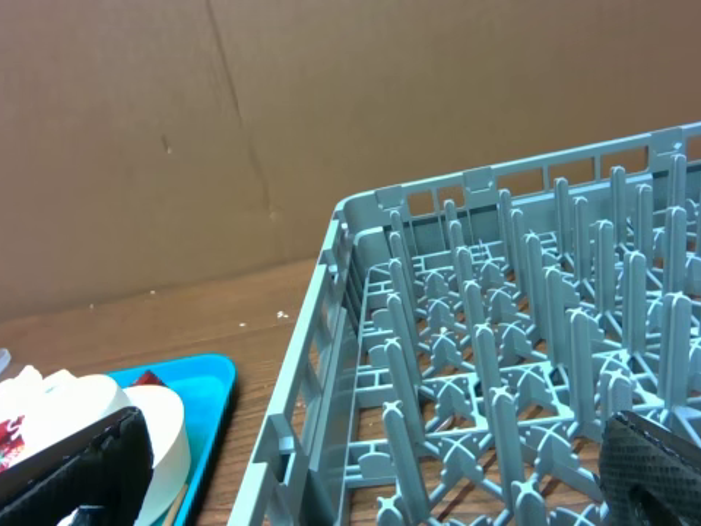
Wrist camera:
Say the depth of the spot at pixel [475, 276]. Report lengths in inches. 18.4
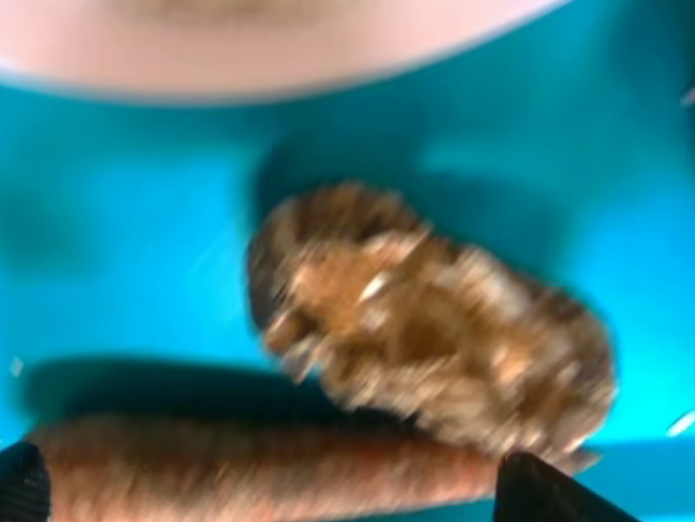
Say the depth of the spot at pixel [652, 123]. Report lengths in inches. 4.3
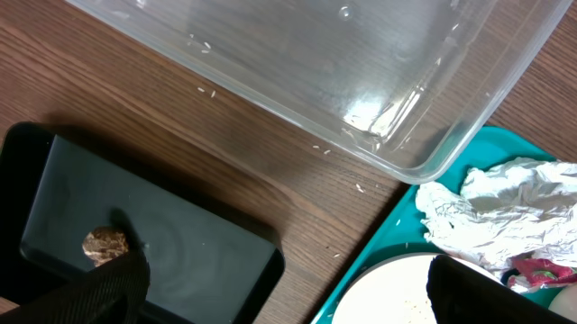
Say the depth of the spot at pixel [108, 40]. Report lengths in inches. 10.6
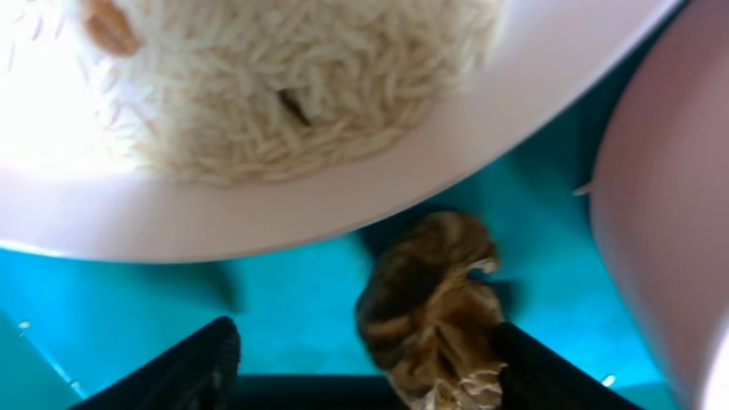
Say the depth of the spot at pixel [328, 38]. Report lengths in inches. 2.5
